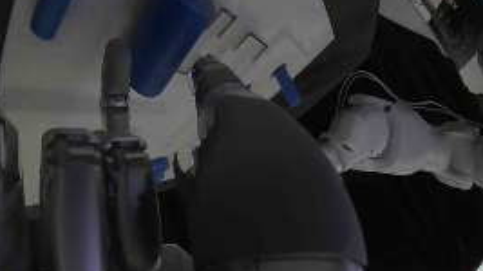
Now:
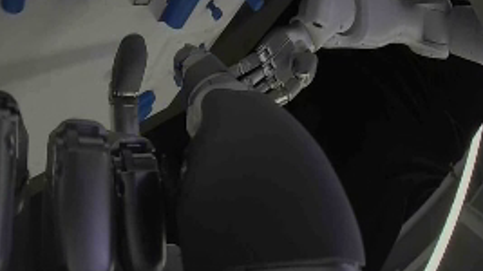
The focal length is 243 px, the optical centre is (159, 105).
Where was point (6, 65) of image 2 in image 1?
[24, 90]
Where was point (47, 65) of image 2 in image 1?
[68, 105]
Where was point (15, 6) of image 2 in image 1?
[46, 31]
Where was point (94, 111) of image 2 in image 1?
hidden
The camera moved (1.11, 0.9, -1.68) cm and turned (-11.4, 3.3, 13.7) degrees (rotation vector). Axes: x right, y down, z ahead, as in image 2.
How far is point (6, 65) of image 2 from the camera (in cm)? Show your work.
In image 1: (24, 90)
Lens distortion: too large to triangulate
Depth ~ 14.8 cm
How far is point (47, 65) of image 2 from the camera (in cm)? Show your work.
In image 1: (68, 105)
Lens distortion: too large to triangulate
Depth ~ 18.0 cm
